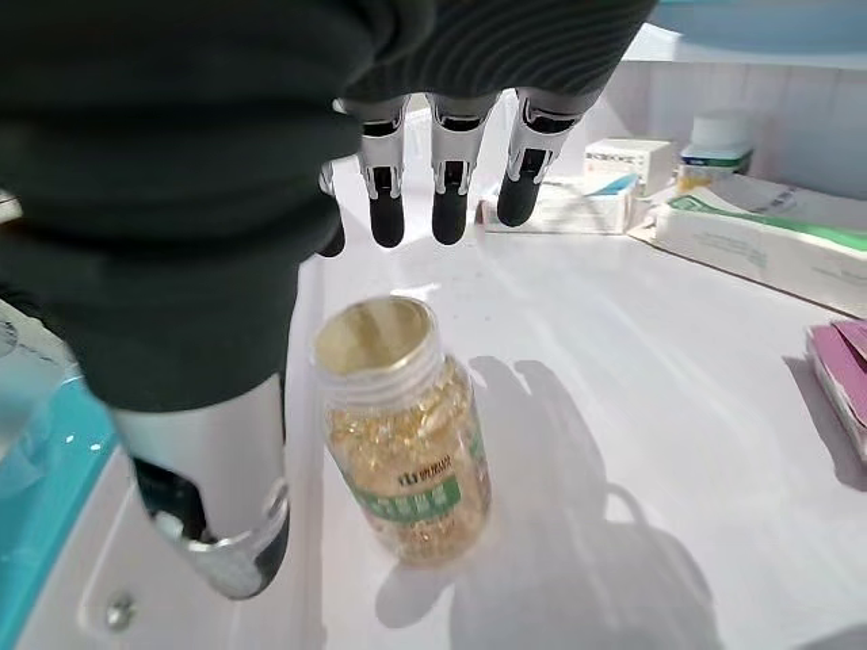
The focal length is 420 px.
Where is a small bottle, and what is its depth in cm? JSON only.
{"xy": [401, 420], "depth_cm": 12.9}
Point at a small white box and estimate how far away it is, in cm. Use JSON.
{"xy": [648, 159], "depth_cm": 36.5}
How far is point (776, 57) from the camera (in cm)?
21.8
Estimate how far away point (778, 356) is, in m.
0.209
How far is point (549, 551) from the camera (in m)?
0.159
